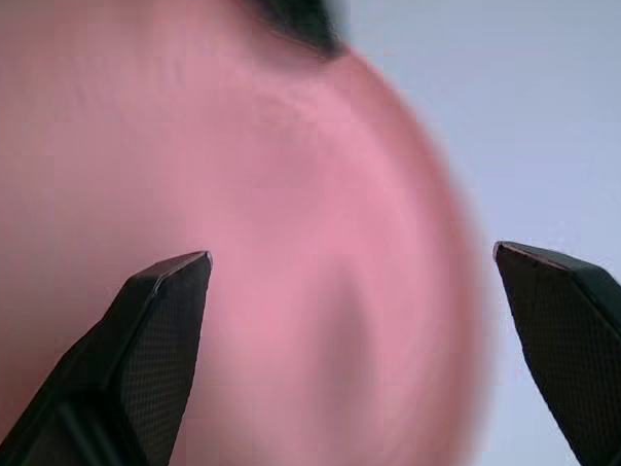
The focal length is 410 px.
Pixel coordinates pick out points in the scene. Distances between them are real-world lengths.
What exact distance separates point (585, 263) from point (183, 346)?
0.262 feet

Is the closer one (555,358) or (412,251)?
(555,358)

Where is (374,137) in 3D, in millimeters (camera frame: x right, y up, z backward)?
(28, 41, -176)

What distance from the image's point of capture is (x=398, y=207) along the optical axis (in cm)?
17.2

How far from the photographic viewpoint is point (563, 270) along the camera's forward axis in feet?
0.244

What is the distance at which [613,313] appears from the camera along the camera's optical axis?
0.212 feet

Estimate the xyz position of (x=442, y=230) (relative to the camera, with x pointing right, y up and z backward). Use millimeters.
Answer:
(58, 1, -177)

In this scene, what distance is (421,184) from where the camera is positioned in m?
0.180

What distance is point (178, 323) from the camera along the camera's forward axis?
0.260 ft

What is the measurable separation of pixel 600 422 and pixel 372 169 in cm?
12.4

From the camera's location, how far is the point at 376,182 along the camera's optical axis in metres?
0.172

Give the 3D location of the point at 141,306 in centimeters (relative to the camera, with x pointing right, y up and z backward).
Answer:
(-2.8, -1.2, -6.7)

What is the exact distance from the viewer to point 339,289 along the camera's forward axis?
143mm

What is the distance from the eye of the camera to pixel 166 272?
0.079 m

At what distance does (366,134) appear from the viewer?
17.5 cm

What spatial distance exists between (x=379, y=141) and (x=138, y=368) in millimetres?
141

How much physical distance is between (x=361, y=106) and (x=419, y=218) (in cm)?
5.5

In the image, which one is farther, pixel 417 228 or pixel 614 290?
pixel 417 228

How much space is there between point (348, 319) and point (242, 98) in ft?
0.295

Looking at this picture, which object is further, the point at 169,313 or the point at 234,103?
the point at 234,103

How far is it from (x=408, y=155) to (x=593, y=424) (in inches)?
5.21
